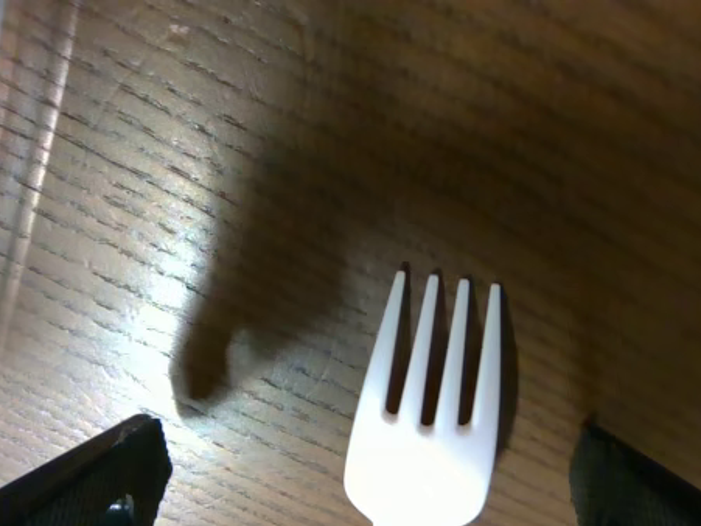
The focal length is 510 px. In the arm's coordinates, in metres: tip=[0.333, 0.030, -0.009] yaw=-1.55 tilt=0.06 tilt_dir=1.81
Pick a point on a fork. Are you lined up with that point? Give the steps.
Fork: pixel (417, 480)
Going straight down, the gripper lands at: (361, 464)
Gap right in the image ≈ 0.010 m
Gap up in the image ≈ 0.003 m
Image right, in the arm's axes = (cos(yaw), sin(yaw)) = (cos(-1.55), sin(-1.55)) = (0.021, -1.000)
Image up, in the arm's axes = (-sin(yaw), cos(yaw)) = (1.000, 0.021)
Move = gap right × image right + gap up × image up = 0.010 × (0.021, -1.000) + 0.003 × (1.000, 0.021) = (0.003, -0.010) m
Goal = tip + move = (0.333, 0.030) + (0.003, -0.010) = (0.336, 0.020) m
Length of the move = √(0.003² + (-0.010)²) = 0.010 m
Lined up (within 0.02 m)? 0.010 < 0.02, so yes
